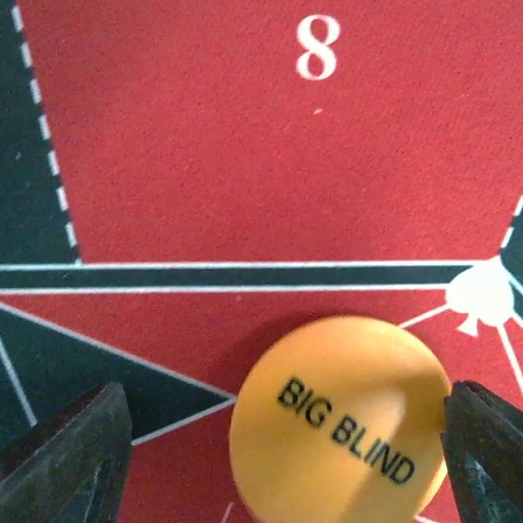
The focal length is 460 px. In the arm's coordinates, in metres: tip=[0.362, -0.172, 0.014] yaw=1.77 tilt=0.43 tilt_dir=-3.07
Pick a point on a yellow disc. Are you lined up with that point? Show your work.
Yellow disc: at (337, 423)
Spot straight below the gripper: (285, 411)
Gap right in the picture ≈ 0.009 m
Gap up in the picture ≈ 0.000 m
Picture right, in the arm's axes = (cos(yaw), sin(yaw)) = (cos(1.77), sin(1.77)) = (-0.198, 0.980)
Picture up, in the arm's axes = (-sin(yaw), cos(yaw)) = (-0.980, -0.198)
Move = gap right · picture right + gap up · picture up = 0.009 · (-0.198, 0.980) + 0.000 · (-0.980, -0.198) = (-0.002, 0.009) m
Target = tip + move = (0.362, -0.172) + (-0.002, 0.009) = (0.360, -0.163) m
Distance to move = √((-0.002)² + 0.009²) = 0.009 m
Lined up (within 0.02 m)? 0.009 < 0.02, so yes
